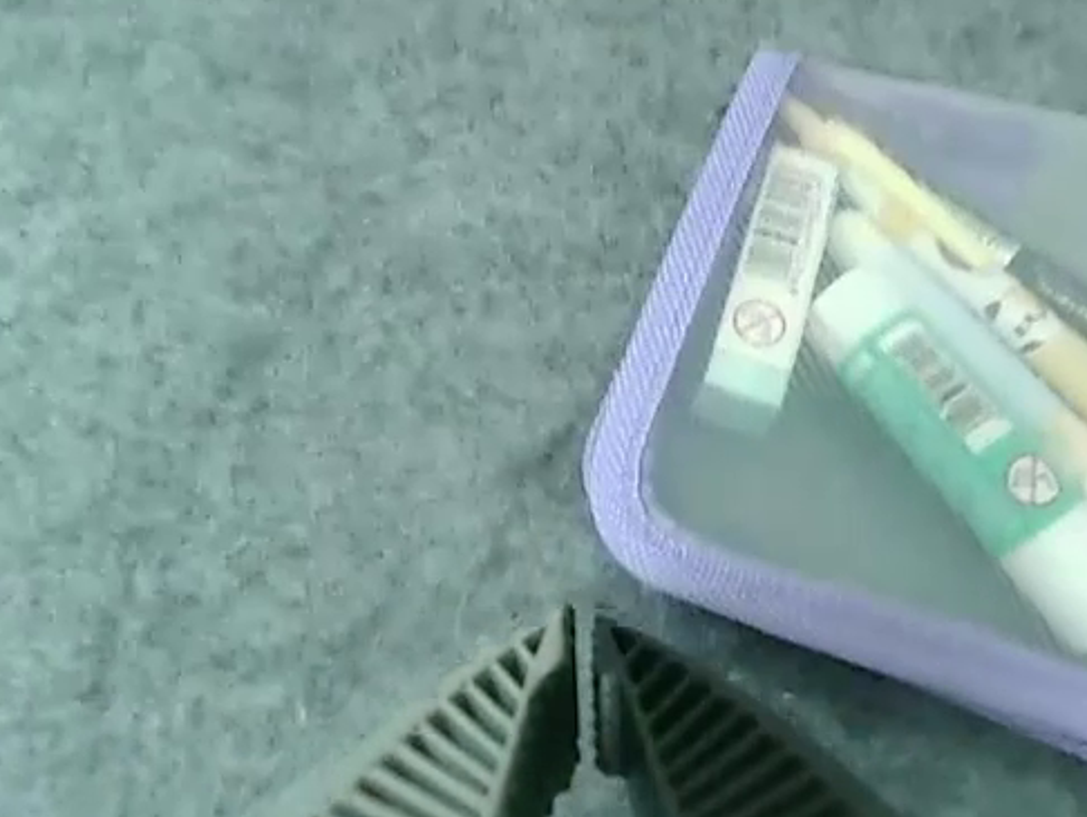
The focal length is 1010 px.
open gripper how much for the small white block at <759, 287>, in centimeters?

1.7 cm

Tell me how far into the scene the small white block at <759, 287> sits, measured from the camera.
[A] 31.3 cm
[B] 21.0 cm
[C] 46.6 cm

[B] 21.0 cm

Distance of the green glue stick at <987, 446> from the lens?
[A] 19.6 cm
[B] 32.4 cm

[A] 19.6 cm

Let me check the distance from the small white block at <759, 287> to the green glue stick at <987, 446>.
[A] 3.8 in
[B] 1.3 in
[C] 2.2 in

[C] 2.2 in

